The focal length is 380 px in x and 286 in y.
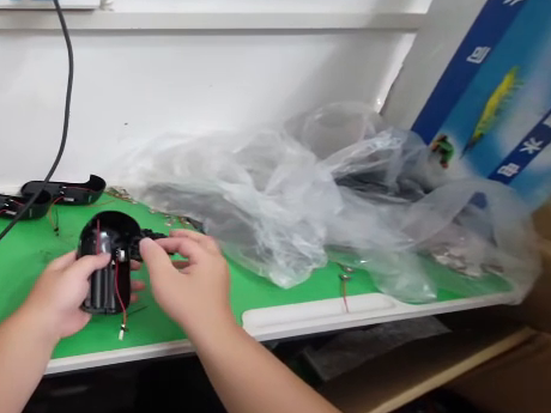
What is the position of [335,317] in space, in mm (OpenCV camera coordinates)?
(58, 166, 493)

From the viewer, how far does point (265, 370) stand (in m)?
0.320

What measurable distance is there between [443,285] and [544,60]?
34.2cm

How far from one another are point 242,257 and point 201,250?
175 millimetres

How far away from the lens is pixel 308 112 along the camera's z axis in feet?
2.294

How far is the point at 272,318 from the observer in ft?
1.501

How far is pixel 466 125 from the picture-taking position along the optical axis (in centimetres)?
65.6

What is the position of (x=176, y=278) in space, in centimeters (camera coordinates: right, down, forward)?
(-8.0, 8.4, 32.6)

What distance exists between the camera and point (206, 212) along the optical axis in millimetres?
576

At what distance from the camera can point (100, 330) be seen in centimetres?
36.6

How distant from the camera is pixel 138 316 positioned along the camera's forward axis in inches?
14.86

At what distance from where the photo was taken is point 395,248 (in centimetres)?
57.8

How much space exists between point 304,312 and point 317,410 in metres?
0.166

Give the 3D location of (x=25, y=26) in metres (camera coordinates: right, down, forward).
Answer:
(-0.269, -0.280, 0.367)

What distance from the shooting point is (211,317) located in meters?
0.325
